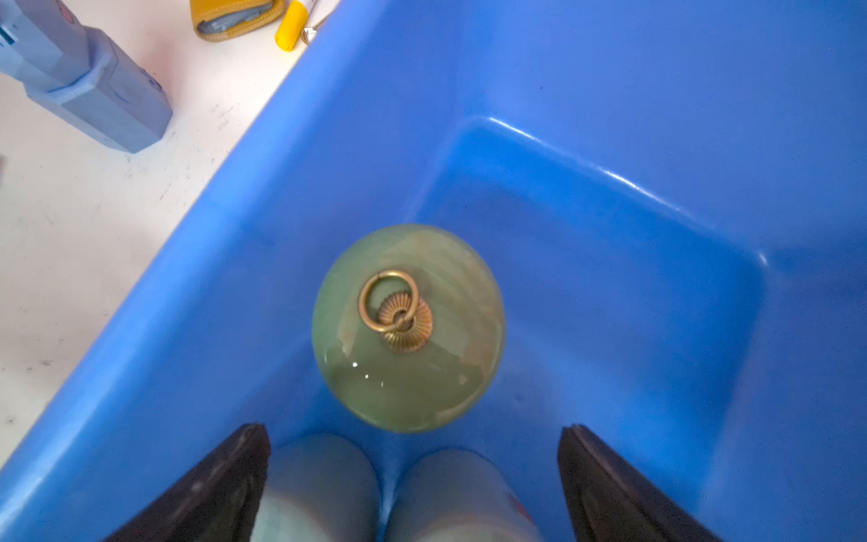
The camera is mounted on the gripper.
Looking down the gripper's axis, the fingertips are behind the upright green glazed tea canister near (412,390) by 0.9 inches.
